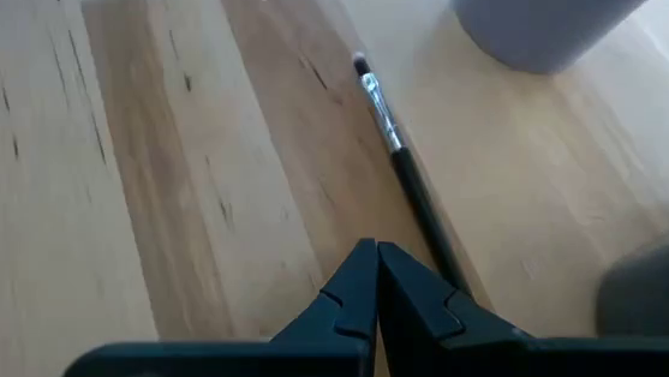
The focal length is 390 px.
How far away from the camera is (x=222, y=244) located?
0.352 feet

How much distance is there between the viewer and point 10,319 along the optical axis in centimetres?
9.3

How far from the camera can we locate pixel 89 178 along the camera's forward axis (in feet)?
0.355

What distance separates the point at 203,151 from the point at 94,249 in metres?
0.038

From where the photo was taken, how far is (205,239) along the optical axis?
0.107 meters

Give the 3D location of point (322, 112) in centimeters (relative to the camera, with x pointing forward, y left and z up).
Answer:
(12.8, 0.4, 2.5)

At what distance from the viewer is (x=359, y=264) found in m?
0.087

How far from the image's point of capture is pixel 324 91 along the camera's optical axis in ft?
0.432

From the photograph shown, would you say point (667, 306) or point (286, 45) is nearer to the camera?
point (667, 306)

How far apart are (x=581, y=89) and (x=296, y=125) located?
0.379 ft

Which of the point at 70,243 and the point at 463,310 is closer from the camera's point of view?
the point at 463,310

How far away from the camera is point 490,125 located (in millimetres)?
138

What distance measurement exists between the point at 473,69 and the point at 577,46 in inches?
1.45

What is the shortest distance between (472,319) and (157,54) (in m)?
0.120

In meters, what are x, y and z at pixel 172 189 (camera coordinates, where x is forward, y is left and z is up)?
(0.111, 0.045, 0.000)

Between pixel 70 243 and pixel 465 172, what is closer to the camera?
pixel 70 243

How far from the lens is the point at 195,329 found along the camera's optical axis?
0.098m

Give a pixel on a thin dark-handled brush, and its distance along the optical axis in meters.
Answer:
(402, 163), 0.124 meters
